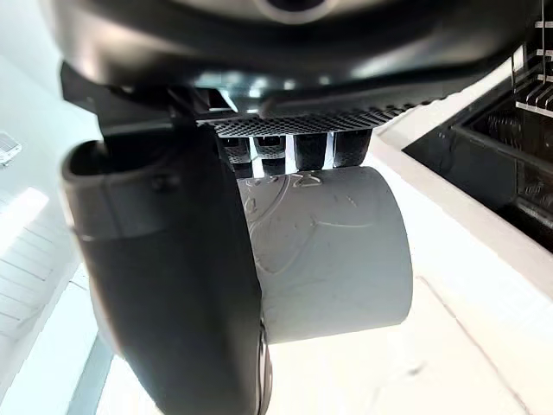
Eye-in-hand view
Can you measure pixel [295, 296] to pixel [386, 205]?
[A] 5.0 centimeters
[B] 11.0 centimeters
A
Could you check if pixel [295, 296] is closer to the camera than 20 centimeters?
[A] No
[B] Yes
B
Depth-wise, which is further back, pixel [257, 336] or pixel [514, 269]?
[A] pixel [257, 336]
[B] pixel [514, 269]
B
Order pixel [299, 268] and pixel [518, 247] by distance to the camera: which is closest?
[A] pixel [518, 247]
[B] pixel [299, 268]
B
How far away does pixel [386, 205] sit from the point where this was shot?
[A] 10.4 centimeters
[B] 4.7 centimeters
[C] 1.0 centimeters
[D] 2.2 centimeters
A
Please report the distance between the lens and pixel [339, 174].
[A] 2.5 centimeters
[B] 6.9 centimeters
[C] 4.2 centimeters
[D] 11.4 centimeters
D
